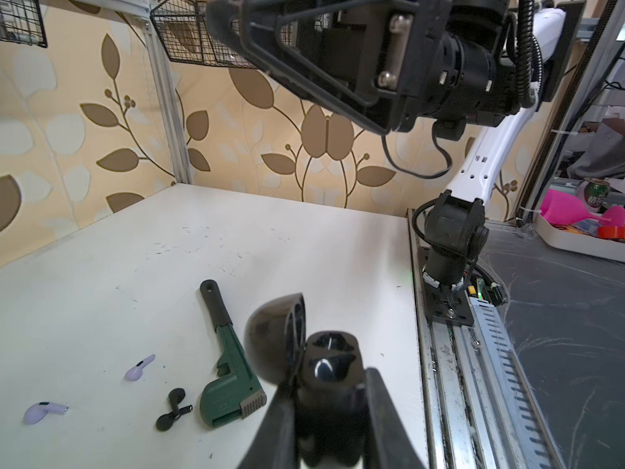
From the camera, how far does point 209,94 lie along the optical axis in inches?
30.39

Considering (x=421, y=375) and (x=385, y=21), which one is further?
(x=421, y=375)

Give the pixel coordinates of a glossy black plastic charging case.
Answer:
[331, 349]

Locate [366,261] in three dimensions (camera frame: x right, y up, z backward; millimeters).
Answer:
(111, -51, -516)

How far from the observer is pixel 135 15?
676 mm

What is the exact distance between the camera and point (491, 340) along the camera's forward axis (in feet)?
1.18

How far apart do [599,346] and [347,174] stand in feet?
1.96

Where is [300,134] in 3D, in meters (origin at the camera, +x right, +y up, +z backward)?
(-0.030, 0.263, -0.743)

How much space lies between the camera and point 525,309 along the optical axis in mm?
406

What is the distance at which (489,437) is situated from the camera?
0.26 m

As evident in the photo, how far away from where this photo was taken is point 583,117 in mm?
517

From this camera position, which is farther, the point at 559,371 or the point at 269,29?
the point at 559,371

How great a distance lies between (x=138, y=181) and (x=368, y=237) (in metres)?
0.64

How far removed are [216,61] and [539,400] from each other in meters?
0.86

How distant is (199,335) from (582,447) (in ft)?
1.49

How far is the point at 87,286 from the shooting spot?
0.45 metres

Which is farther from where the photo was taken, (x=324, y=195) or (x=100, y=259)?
(x=324, y=195)

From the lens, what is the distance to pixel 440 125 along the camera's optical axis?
8.99 inches
